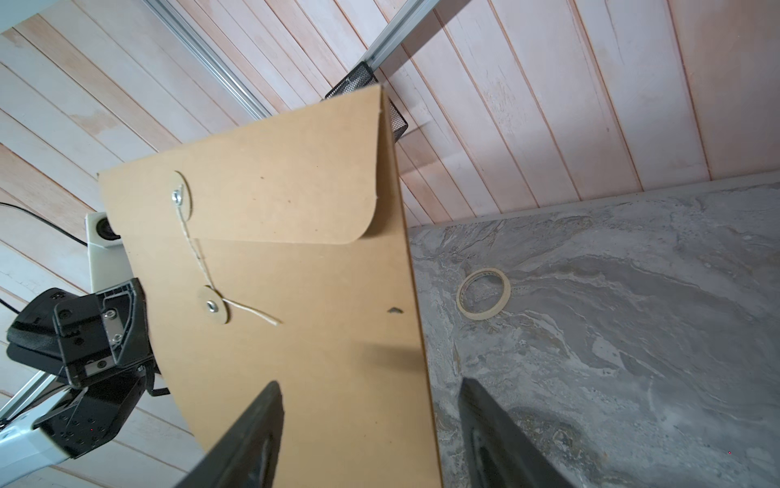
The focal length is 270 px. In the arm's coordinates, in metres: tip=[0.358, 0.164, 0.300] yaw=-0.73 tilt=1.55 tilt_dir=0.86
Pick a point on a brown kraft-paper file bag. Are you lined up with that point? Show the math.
Brown kraft-paper file bag: pixel (296, 226)
Where the gripper would land if it went straight down: (426, 435)
Error right in the picture ≈ 0.008 m (measured in the arm's xy plane; from this camera angle, the point appears left of the landing spot)
Error up in the picture ≈ 0.034 m
Picture right, in the arm's axes = (cos(yaw), sin(yaw)) = (cos(-0.73), sin(-0.73)) = (0.745, -0.667)
Picture up, in the arm's axes = (-sin(yaw), cos(yaw)) = (0.667, 0.745)
Move = error right * picture right + error up * picture up = 0.008 * (0.745, -0.667) + 0.034 * (0.667, 0.745) = (0.029, 0.020) m
New position = tip + move = (0.358, 0.164) + (0.029, 0.020) = (0.387, 0.184) m
Distance to move = sqrt(0.029^2 + 0.020^2) = 0.035 m
Lined up (within 0.02 m)? 0.035 >= 0.02, so no
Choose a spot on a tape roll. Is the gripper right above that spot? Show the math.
Tape roll: pixel (488, 271)
Where the gripper would land if it went straight down: (426, 435)
Error right in the picture ≈ 0.027 m
Error up in the picture ≈ 0.346 m
Picture right, in the arm's axes = (cos(yaw), sin(yaw)) = (cos(-0.73), sin(-0.73)) = (0.745, -0.667)
Picture up, in the arm's axes = (-sin(yaw), cos(yaw)) = (0.667, 0.745)
Move = error right * picture right + error up * picture up = 0.027 * (0.745, -0.667) + 0.346 * (0.667, 0.745) = (0.251, 0.240) m
New position = tip + move = (0.358, 0.164) + (0.251, 0.240) = (0.609, 0.404) m
Distance to move = sqrt(0.251^2 + 0.240^2) = 0.347 m
Lined up (within 0.02 m)? 0.347 >= 0.02, so no
